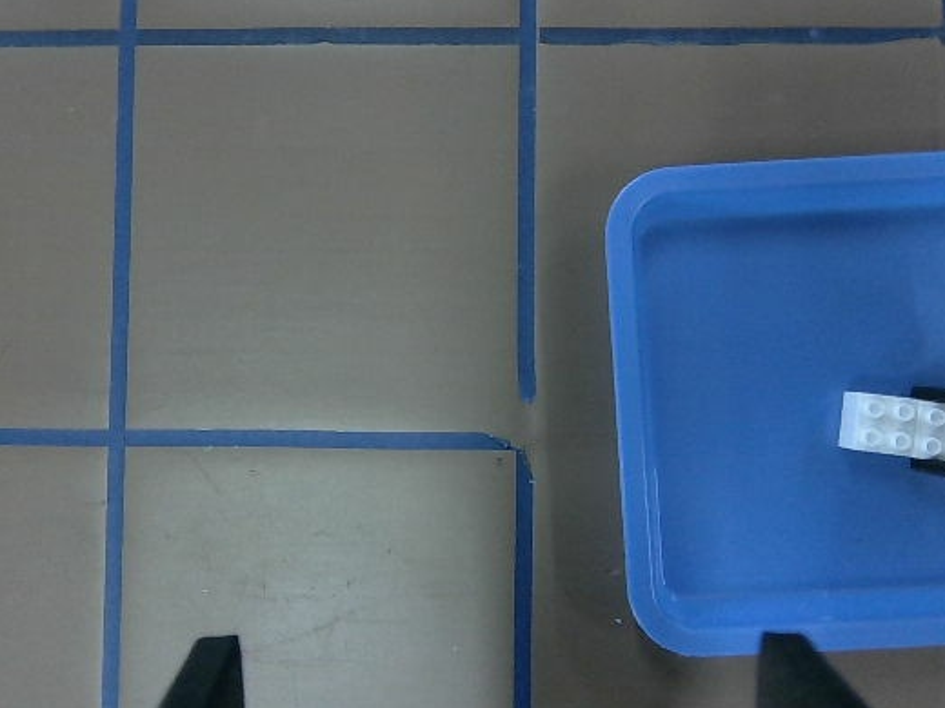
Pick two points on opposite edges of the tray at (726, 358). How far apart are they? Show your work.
Actual span: about 26.5 cm
Opposite edges: (808, 160), (834, 651)
Apparent span = sqrt((834 - 808)^2 + (651 - 160)^2) = 492 px
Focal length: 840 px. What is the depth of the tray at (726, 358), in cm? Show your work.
Distance from the camera = focal length * actual span / apparent span = 840 * 26.5 / 492 = 45.2 cm
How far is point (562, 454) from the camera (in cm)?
49.1
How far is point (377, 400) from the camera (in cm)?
49.7
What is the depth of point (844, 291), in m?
0.485
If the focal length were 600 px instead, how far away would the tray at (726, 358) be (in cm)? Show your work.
Distance from the camera = focal length * actual span / apparent span = 600 * 26.5 / 492 = 32.3 cm
